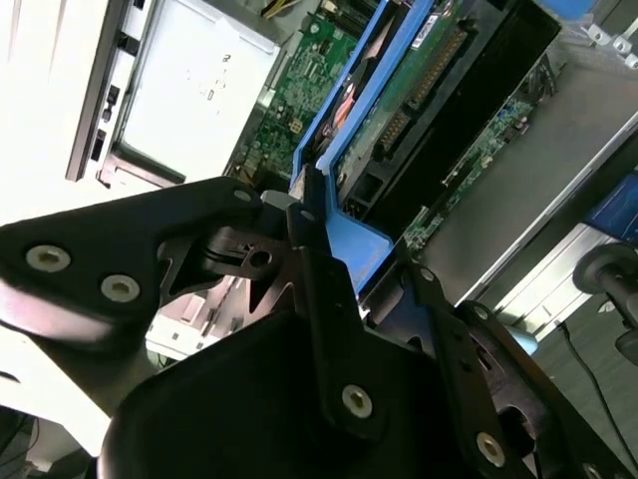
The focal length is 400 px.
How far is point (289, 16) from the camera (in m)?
0.380
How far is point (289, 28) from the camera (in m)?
0.385
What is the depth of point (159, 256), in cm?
9.0
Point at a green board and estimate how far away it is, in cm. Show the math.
Position in the image: (324, 49)
Edges: (262, 167), (332, 26)
Span in pixels = √((332 − 262)² + (167 − 26)²) = 157 px
True span ≈ 16.1 cm
Distance = focal length × true span ÷ span in pixels = 400 × 16.1 ÷ 157 = 41.0 cm
